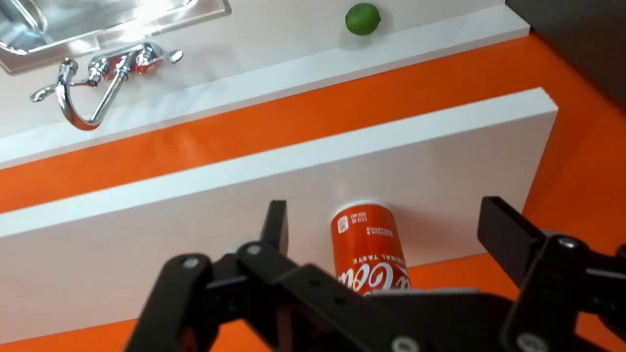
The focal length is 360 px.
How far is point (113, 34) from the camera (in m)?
0.70
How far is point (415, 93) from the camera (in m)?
0.62
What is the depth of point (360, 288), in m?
0.26
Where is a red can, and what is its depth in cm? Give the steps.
Location: (370, 265)
Edge pixels: (333, 252), (399, 242)
Size in pixels = sqrt((399 - 333)^2 + (252 - 242)^2) = 67 px
True size: about 5.4 cm
Distance from the camera = focal length * true size / size in pixels = 360 * 5.4 / 67 = 29.0 cm
